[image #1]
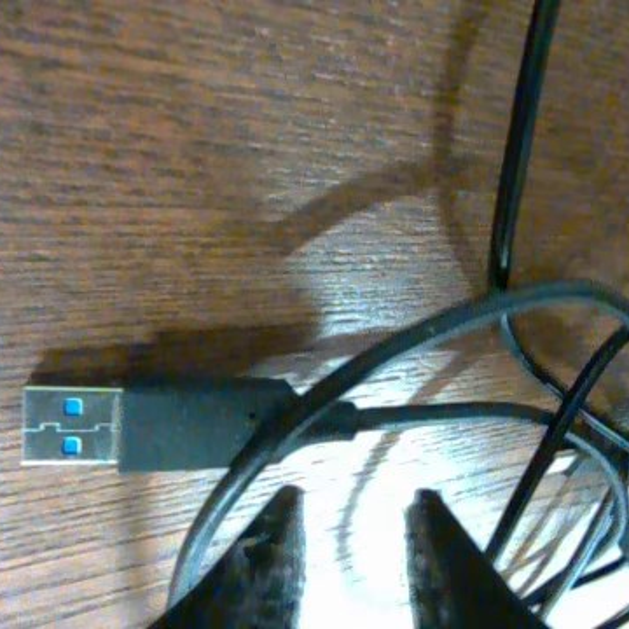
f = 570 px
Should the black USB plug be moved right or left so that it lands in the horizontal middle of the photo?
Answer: right
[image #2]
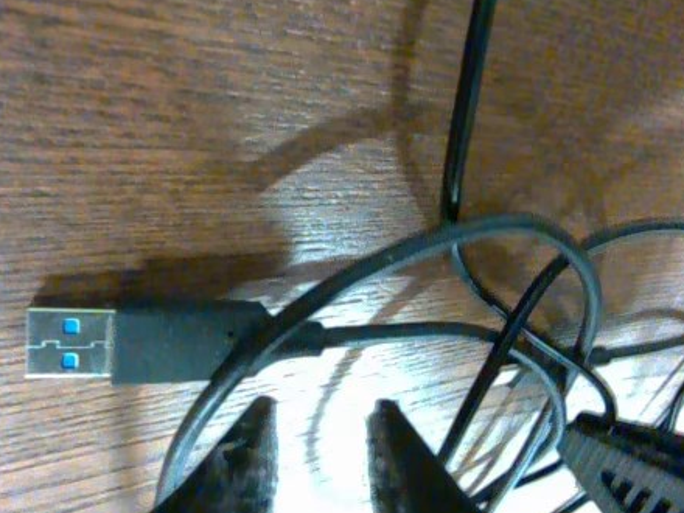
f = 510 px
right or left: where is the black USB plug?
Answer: left
